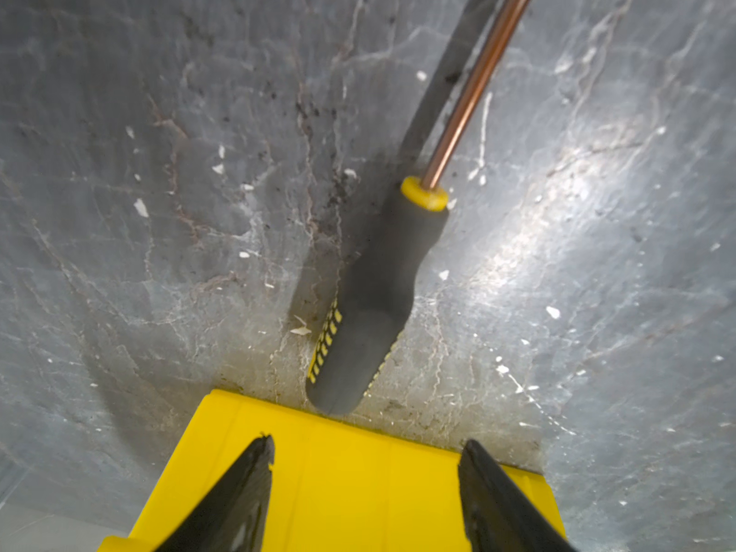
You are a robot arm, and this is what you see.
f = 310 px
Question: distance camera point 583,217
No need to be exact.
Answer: The depth is 0.10 m.

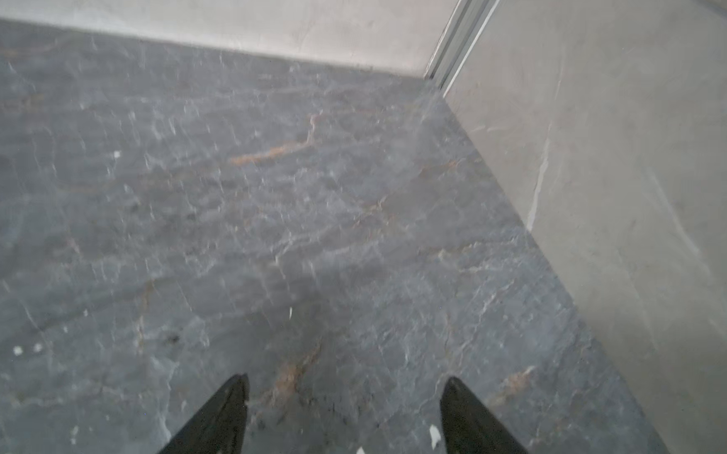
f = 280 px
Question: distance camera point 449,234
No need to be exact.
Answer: The depth is 0.27 m.

